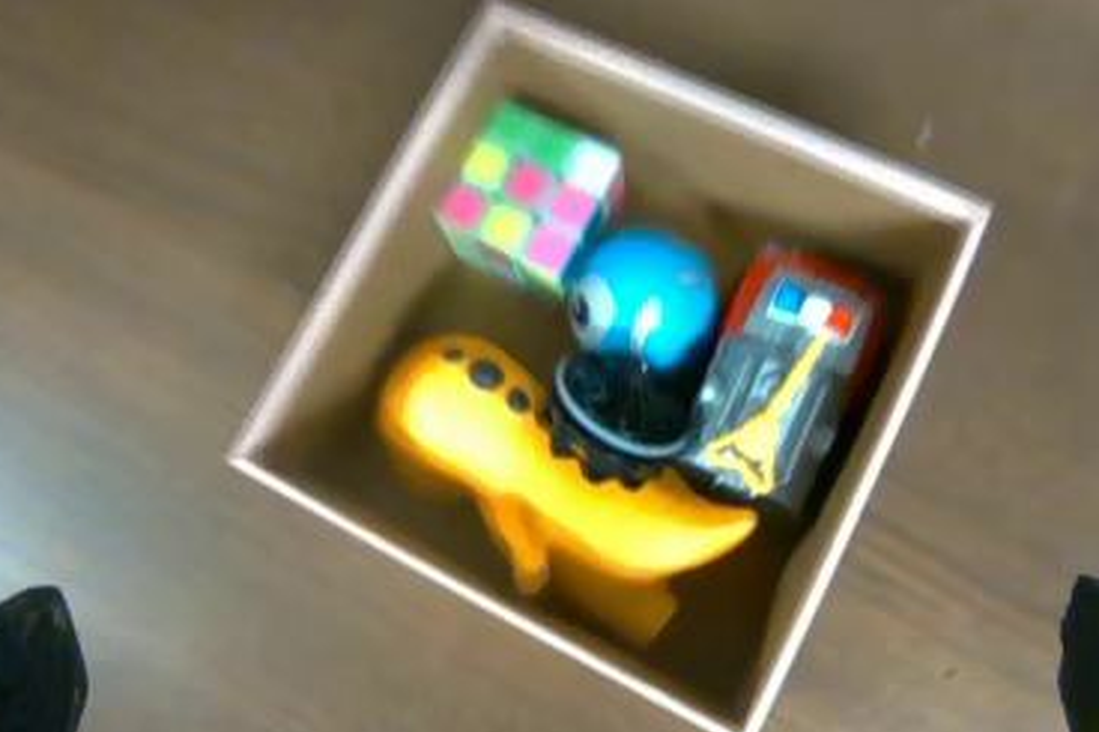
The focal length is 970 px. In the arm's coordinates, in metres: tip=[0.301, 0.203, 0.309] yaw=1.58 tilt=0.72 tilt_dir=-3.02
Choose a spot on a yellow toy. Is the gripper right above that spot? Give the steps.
Yellow toy: at (601, 539)
Spot straight below the gripper: (614, 594)
Gap right in the image ≈ -0.004 m
Gap up in the image ≈ 0.019 m
Image right, in the arm's axes = (cos(yaw), sin(yaw)) = (cos(1.58), sin(1.58)) = (-0.009, 1.000)
Image up, in the arm's axes = (-sin(yaw), cos(yaw)) = (-1.000, -0.009)
Move = gap right × image right + gap up × image up = -0.004 × (-0.009, 1.000) + 0.019 × (-1.000, -0.009) = (-0.019, -0.004) m
New position = tip + move = (0.301, 0.203) + (-0.019, -0.004) = (0.282, 0.199) m
Distance to move = √((-0.019)² + (-0.004)²) = 0.019 m
Lined up (within 0.02 m)? 0.019 < 0.02, so yes
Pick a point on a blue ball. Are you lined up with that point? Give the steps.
Blue ball: at (643, 303)
Spot straight below the gripper: (614, 594)
Gap right in the image ≈ 0.012 m
Gap up in the image ≈ 0.105 m
Image right, in the arm's axes = (cos(yaw), sin(yaw)) = (cos(1.58), sin(1.58)) = (-0.009, 1.000)
Image up, in the arm's axes = (-sin(yaw), cos(yaw)) = (-1.000, -0.009)
Move = gap right × image right + gap up × image up = 0.012 × (-0.009, 1.000) + 0.105 × (-1.000, -0.009) = (-0.105, 0.011) m
New position = tip + move = (0.301, 0.203) + (-0.105, 0.011) = (0.196, 0.214) m
Distance to move = √((-0.105)² + 0.011²) = 0.106 m
Lined up (within 0.02 m)? 0.106 ≥ 0.02, so no
